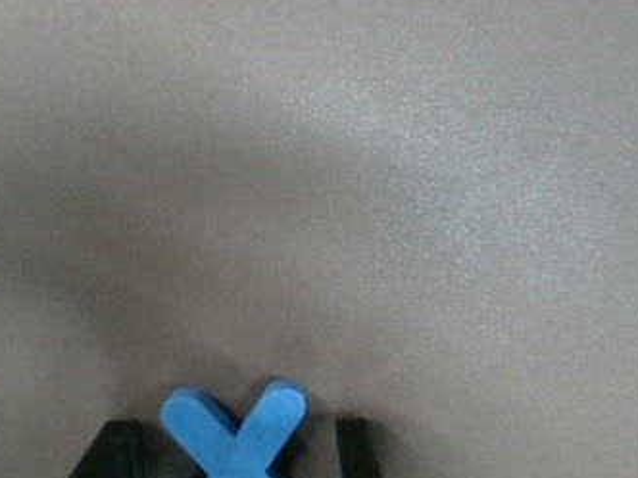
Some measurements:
(1) I need to know if pixel (623, 321) is closer than 0.1 metres to the camera. Return a boolean.
Solution: False
(2) Depth to pixel (613, 311), please. Answer in a sentence.
Solution: In this image, the depth of pixel (613, 311) is roughly 0.161 metres.
(3) Measure pixel (302, 359) to pixel (613, 311), straight line. Answer in a sentence.
Solution: Between pixel (302, 359) and pixel (613, 311), the distance is 0.067 metres.
(4) How far away from the viewer does pixel (20, 191) sit? Answer in a sentence.
Solution: The distance from the camera to pixel (20, 191) is 0.151 metres.
(5) How far into the scene is pixel (114, 79), counting from the camera? Answer in a sentence.
Solution: Pixel (114, 79) lies at roughly 0.150 metres from the camera.
(6) Depth estimate for pixel (125, 250), please. Answer in a sentence.
Solution: From where the picture was taken, pixel (125, 250) is about 0.153 metres away.
(7) Check: pixel (302, 359) nearer than 0.4 metres to camera? Return a boolean.
Solution: True
